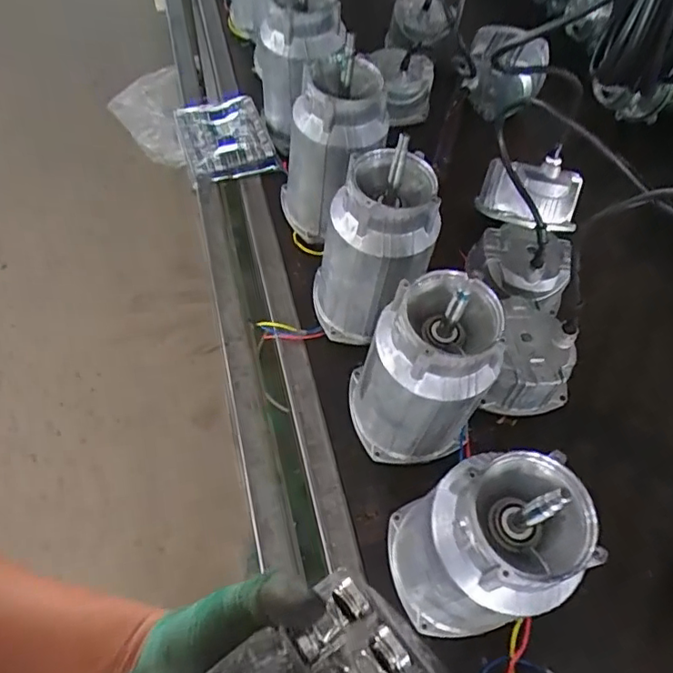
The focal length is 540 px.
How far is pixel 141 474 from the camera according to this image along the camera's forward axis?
4.872ft

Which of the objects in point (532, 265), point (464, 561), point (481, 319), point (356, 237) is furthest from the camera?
point (532, 265)

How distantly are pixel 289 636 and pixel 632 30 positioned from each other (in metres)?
0.502

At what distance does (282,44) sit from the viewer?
72.8 cm

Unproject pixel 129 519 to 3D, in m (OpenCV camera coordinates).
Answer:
(-0.557, 0.493, 1.464)

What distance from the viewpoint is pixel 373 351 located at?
1.739 ft

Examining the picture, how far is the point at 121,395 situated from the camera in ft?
5.020

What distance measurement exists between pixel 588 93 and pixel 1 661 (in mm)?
1069

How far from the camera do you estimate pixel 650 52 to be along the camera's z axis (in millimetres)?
448

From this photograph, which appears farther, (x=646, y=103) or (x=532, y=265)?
(x=646, y=103)

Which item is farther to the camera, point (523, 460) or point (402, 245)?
point (402, 245)

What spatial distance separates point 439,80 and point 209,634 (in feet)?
2.861

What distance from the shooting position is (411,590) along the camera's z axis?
1.638 ft

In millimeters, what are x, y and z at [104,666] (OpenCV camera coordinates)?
(-129, 183, 303)

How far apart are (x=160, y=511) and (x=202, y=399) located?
0.318 m

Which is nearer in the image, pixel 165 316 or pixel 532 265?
pixel 532 265

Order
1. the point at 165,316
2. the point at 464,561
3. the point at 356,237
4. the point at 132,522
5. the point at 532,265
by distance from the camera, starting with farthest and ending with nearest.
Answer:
the point at 165,316, the point at 132,522, the point at 532,265, the point at 356,237, the point at 464,561

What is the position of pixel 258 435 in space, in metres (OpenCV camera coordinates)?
(-0.089, 0.113, 0.622)

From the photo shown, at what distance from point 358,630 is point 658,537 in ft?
1.560

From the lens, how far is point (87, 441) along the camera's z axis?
59.13 inches

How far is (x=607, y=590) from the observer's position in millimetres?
562

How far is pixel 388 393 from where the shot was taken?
20.17 inches

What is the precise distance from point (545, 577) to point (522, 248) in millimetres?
452
